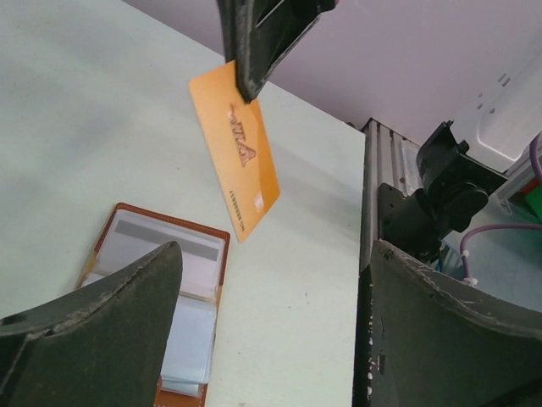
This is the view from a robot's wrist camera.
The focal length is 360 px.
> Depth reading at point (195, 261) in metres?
0.30 m.
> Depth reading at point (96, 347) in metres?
0.08 m.
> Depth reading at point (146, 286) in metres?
0.11 m.
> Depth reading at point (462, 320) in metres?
0.07 m.
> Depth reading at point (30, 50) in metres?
0.42 m.
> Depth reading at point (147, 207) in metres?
0.33 m.
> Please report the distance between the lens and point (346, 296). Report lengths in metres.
0.36 m.
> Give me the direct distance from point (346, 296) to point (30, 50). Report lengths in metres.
0.44 m.
